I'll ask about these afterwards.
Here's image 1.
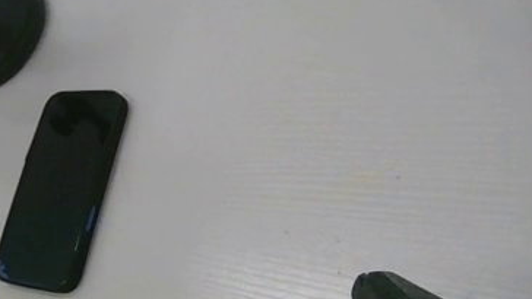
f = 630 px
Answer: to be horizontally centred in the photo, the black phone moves right.
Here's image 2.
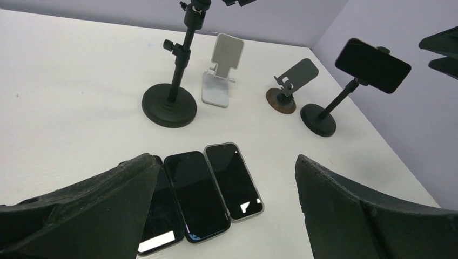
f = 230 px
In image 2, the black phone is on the right.
